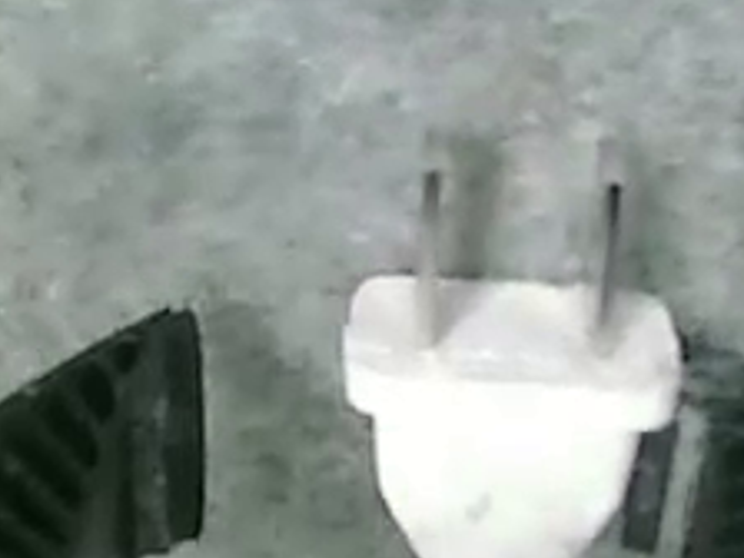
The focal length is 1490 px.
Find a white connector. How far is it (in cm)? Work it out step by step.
Position in the image: (509, 393)
Endpoints: (381, 481), (676, 404)
Span in pixels = sqrt((676 - 381)^2 + (481 - 404)^2) = 305 px
Actual span: about 2.2 cm
Depth = focal length * actual span / span in pixels = 1490 * 2.2 / 305 = 10.7 cm
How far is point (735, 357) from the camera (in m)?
0.112
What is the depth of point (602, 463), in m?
0.107
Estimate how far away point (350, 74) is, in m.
0.110
